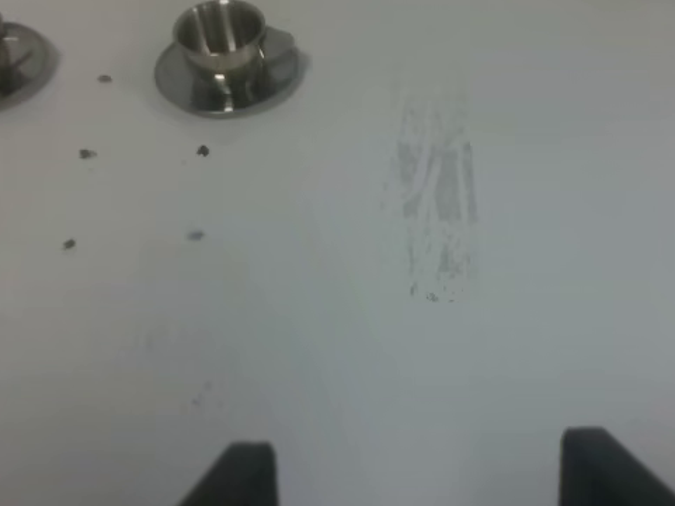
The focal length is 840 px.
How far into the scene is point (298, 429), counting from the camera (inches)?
15.7in
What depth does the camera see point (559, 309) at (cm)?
42.8cm
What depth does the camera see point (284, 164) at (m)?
0.517m
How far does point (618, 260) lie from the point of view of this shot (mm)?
445mm
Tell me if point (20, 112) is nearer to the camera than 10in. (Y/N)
N
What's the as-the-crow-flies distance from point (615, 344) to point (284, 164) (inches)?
8.8in
